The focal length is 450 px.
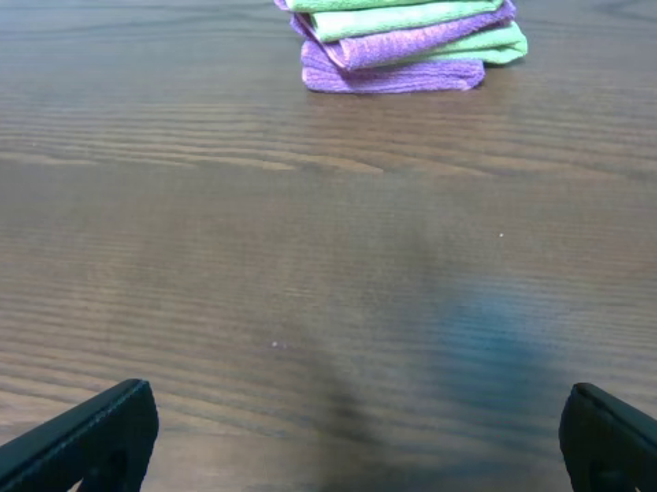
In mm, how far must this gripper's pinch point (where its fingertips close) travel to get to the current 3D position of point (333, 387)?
125

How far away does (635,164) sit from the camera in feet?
0.93

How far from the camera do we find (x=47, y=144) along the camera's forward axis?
37.9cm

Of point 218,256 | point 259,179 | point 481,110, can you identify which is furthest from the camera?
point 481,110

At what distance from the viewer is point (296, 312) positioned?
24.5 centimetres

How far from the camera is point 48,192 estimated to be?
0.34 metres

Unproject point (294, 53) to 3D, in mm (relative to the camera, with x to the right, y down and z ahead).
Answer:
(-32, -184, 426)

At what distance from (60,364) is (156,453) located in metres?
0.08

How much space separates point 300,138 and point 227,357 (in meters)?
0.18

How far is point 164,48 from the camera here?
463 mm

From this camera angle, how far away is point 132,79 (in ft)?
1.41

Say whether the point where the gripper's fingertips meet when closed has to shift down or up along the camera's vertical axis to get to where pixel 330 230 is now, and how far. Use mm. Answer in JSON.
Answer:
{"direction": "up", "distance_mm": 44}

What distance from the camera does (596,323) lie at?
8.63 inches

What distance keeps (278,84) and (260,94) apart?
0.068ft

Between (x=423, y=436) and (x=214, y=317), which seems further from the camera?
(x=214, y=317)

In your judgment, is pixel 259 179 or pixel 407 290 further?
pixel 259 179

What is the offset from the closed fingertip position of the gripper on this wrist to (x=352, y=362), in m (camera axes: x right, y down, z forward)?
(0.008, 0.025, 0.127)

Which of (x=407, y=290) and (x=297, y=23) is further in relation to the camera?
(x=297, y=23)

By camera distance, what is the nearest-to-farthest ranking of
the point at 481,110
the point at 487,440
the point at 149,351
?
the point at 487,440 < the point at 149,351 < the point at 481,110

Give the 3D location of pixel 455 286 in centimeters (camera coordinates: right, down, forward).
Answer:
(7.0, 2.2, 24.3)

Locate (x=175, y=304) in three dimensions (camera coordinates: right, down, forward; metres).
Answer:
(-0.087, 0.033, 0.259)

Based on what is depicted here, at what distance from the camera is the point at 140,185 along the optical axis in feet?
1.08

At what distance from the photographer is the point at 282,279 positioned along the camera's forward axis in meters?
0.26

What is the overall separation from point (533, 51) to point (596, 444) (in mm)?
394

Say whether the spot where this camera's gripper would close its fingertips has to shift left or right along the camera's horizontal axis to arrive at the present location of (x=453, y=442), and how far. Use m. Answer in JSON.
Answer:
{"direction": "right", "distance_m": 0.051}

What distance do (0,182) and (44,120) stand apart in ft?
0.26

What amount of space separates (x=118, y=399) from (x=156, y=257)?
20.9cm
